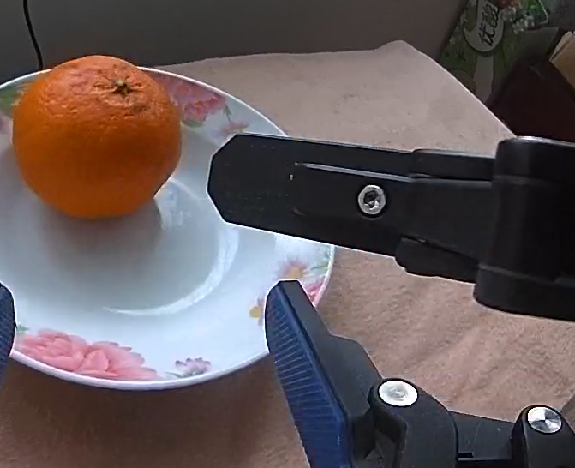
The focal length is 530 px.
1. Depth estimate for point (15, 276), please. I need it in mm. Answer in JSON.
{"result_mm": 186}
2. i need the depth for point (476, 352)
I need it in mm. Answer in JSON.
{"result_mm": 259}
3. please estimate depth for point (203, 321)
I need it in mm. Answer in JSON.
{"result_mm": 204}
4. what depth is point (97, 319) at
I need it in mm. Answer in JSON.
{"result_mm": 193}
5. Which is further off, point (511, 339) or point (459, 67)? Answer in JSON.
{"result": "point (459, 67)"}
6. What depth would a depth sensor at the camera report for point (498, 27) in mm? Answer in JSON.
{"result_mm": 749}
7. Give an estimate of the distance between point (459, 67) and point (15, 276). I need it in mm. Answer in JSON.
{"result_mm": 809}
